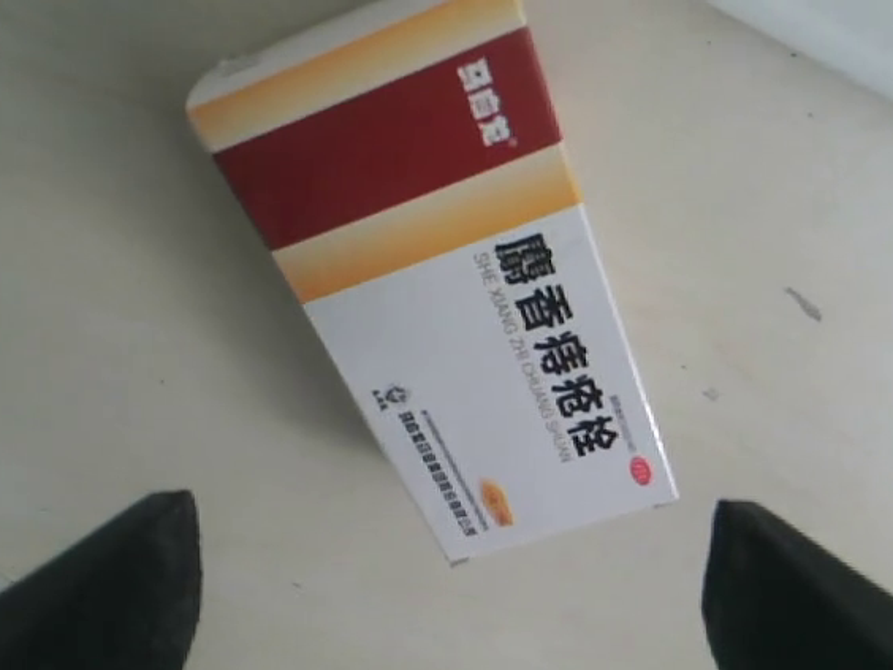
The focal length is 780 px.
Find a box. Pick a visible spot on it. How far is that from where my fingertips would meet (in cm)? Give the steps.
Where the fingertips would meet: at (465, 552), depth ≈ 12.0 cm
Box: at (385, 143), depth ≈ 13.3 cm
Forward = object depth − fingertip depth = 13.3 − 12.0 = 1.3 cm
Right of the fingertips ≈ -1.3 cm
Down from the fingertips ≈ -6.6 cm
Total distance = √(forward² + right² + down²) = √(1.3² + (-1.3)² + (-6.6)²) = 6.9 cm
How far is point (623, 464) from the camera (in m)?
0.174
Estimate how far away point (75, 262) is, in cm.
18.1
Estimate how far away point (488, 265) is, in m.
0.146
